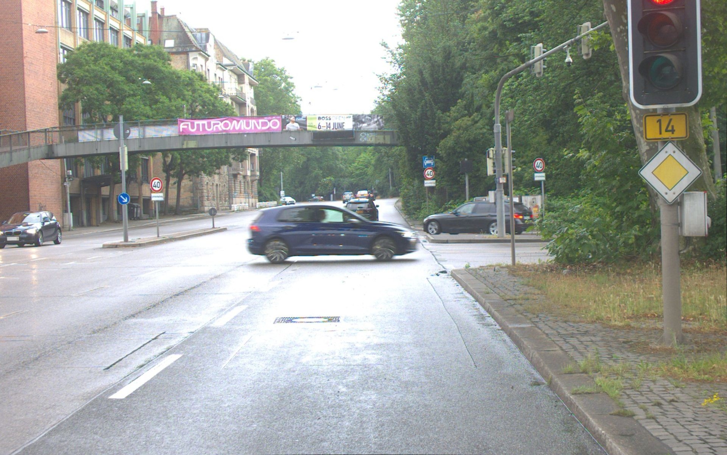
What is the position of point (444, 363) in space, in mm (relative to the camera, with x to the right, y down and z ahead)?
(763, 1281, 11887)

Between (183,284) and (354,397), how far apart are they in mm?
14750

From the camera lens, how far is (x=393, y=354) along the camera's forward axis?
41.8 feet

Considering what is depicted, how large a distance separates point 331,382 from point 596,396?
8.18 feet

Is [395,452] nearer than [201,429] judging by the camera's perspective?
Yes

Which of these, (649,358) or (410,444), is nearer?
(410,444)

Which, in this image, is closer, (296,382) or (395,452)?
(395,452)

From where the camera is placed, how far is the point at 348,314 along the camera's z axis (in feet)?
56.4

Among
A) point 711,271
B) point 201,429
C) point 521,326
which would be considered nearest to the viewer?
point 201,429

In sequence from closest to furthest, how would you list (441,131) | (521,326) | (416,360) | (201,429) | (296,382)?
(201,429), (296,382), (416,360), (521,326), (441,131)

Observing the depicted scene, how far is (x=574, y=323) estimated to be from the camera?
46.4 ft

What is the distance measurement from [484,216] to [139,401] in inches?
1646

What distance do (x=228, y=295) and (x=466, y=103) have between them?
46.1m

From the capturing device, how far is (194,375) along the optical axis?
11.2 m

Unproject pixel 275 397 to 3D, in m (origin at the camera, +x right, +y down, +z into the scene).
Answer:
(-0.67, 1.35, 10.16)

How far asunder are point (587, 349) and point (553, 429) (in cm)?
341

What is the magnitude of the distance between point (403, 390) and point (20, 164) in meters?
72.4

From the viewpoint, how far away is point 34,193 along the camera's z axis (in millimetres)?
79743

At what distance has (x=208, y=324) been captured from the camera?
53.7 ft

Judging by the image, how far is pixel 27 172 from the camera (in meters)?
79.6

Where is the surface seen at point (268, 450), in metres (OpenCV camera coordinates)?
(-0.56, 1.37, 7.84)

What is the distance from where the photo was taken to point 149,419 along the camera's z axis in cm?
901

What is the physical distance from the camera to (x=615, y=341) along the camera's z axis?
41.0 ft
